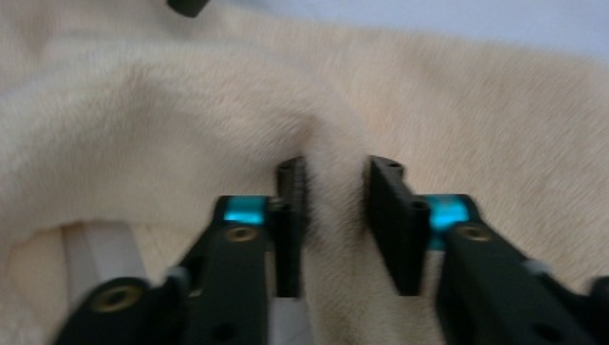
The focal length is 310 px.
Compute the depth difference, the surface at (568, 118) minus the surface at (335, 237). Give it in cm.
5
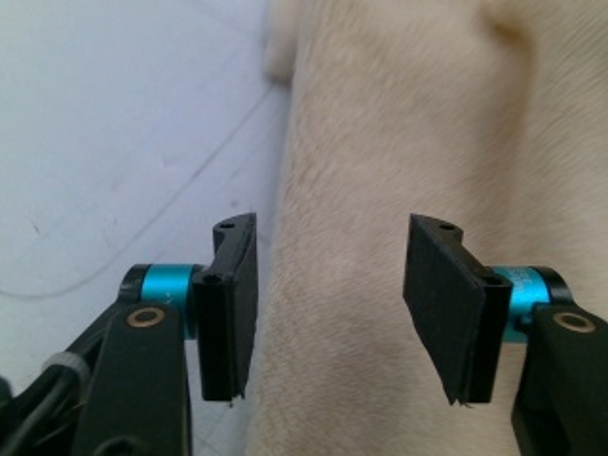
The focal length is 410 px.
Compute the depth difference, the surface at (120, 38) minus the surface at (94, 242). Give it in cm.
4
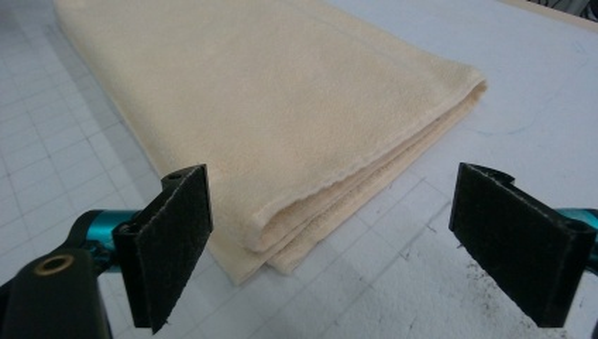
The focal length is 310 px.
Compute the depth difference, the surface at (357, 150) minus the surface at (196, 204). Give it in cm.
8
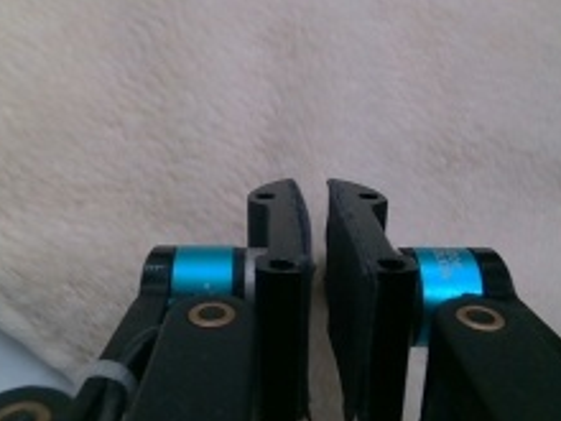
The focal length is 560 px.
Compute the depth difference, the surface at (11, 276) minus the surface at (100, 391). Give it in cm.
6
